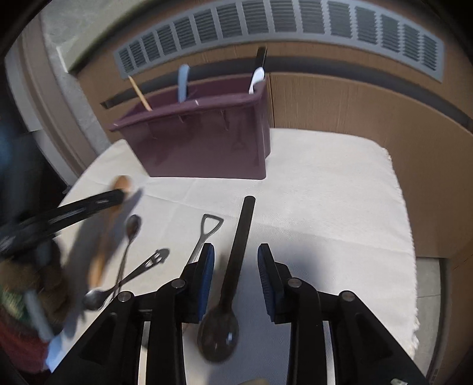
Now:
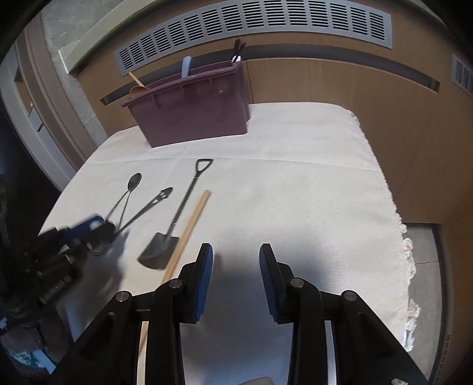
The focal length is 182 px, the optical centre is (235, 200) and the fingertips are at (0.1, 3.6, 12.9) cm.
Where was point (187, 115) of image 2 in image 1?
[191, 149]
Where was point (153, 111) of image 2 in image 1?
[149, 139]
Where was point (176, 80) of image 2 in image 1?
[177, 106]
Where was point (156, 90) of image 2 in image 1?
[150, 117]
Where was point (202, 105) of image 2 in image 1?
[210, 141]
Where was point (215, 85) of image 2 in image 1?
[227, 117]
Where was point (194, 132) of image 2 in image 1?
[199, 168]
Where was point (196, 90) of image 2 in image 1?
[202, 122]
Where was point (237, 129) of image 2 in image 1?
[253, 173]
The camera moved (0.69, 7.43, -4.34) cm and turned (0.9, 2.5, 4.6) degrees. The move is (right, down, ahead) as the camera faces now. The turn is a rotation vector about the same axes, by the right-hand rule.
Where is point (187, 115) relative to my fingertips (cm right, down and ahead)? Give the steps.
Same point in image 1: (191, 149)
Lens distortion: too large to triangulate
Depth ≈ 23.8 cm
Right of the camera ≈ -7.1 cm
Down from the camera ≈ -12.5 cm
Offset = (right, down, depth) - fingertips = (-7.1, -12.5, 23.8) - (0.1, 3.6, 12.9) = (-7.2, -16.1, 10.9) cm
Between the fingers? no
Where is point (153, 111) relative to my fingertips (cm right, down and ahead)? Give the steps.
Same point in image 1: (149, 139)
Lens distortion: too large to triangulate
Depth ≈ 23.5 cm
Right of the camera ≈ -12.7 cm
Down from the camera ≈ -13.7 cm
Offset = (right, down, depth) - fingertips = (-12.7, -13.7, 23.5) - (0.1, 3.6, 12.9) = (-12.8, -17.3, 10.6) cm
Between the fingers? no
